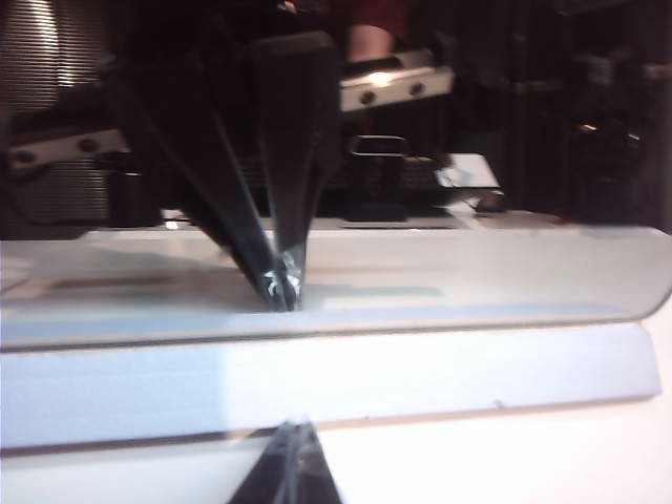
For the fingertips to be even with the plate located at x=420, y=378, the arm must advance 1 centimetre.
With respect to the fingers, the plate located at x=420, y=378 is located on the right.
